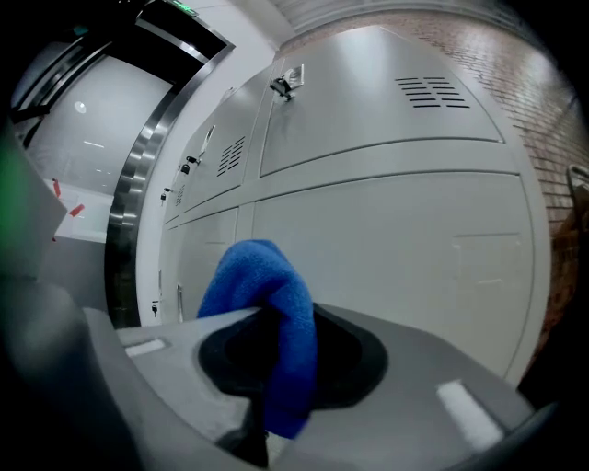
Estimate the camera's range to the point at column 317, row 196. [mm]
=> The camera is 117 millimetres from the point at column 317, row 196.
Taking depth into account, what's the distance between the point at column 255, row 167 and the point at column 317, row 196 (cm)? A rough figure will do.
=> It comes to 10 centimetres.
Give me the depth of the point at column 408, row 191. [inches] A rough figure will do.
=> I'd estimate 3 inches.
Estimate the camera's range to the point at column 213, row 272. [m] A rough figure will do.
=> It's about 0.18 metres away.
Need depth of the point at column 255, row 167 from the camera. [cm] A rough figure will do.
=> The point at column 255, row 167 sits about 17 centimetres away.
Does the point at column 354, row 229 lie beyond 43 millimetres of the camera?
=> Yes
